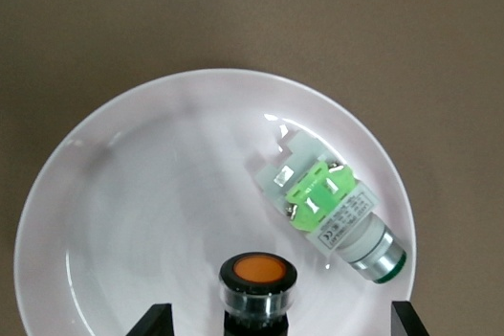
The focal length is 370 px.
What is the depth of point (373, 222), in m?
0.176
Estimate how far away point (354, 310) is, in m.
0.201
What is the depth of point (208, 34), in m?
0.177
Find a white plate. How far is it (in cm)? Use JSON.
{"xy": [145, 198], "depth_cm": 17.8}
